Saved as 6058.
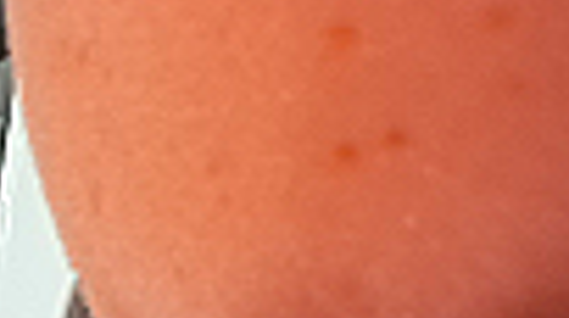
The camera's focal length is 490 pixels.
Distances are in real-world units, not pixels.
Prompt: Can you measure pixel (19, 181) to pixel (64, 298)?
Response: Around 0.062 meters.

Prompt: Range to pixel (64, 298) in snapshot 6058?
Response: Around 0.223 meters.

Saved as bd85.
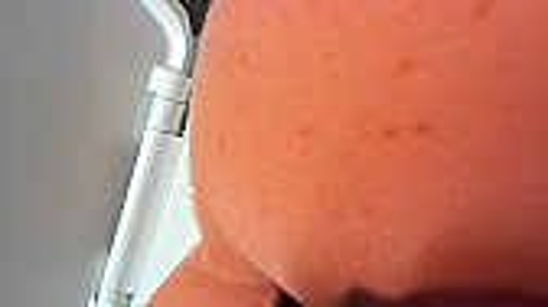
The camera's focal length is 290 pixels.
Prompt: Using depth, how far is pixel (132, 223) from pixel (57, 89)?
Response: Around 0.103 meters.

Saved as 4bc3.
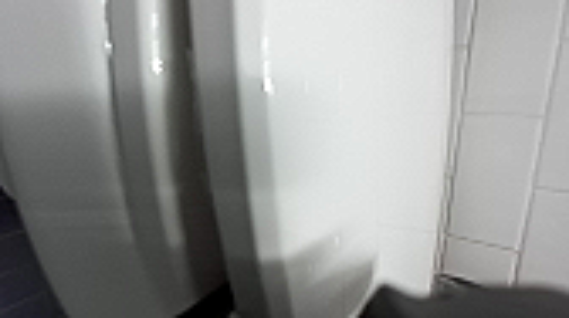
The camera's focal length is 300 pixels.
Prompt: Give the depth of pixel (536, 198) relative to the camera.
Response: Around 0.380 meters.

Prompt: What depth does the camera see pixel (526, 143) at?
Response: Around 0.370 meters.

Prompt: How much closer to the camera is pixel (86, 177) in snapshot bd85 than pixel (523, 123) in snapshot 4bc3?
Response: 0.166 meters.

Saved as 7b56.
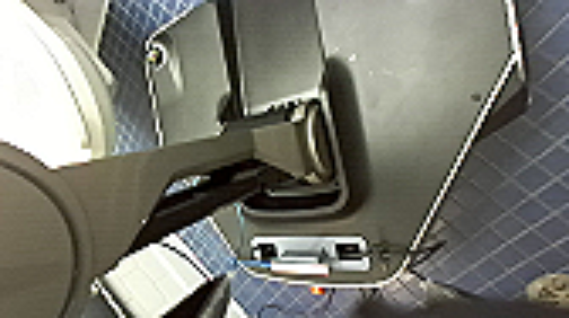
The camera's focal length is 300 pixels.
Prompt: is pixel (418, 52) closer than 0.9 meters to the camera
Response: Yes.

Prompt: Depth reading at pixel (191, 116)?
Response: Around 0.631 meters.

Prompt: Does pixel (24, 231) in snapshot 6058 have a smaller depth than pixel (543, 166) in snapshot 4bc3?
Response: Yes.

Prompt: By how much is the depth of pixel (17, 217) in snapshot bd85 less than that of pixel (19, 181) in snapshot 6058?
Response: 0.045 meters.

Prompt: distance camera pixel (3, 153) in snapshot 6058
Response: Around 0.243 meters.

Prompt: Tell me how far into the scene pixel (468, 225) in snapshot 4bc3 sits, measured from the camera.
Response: Around 0.419 meters.

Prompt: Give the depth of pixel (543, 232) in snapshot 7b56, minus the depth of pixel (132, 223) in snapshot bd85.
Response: 0.389 meters.

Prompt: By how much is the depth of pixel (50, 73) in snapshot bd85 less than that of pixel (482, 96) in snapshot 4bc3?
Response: 0.200 meters.

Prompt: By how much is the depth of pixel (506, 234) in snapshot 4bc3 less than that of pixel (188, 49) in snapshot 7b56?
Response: 0.190 meters.

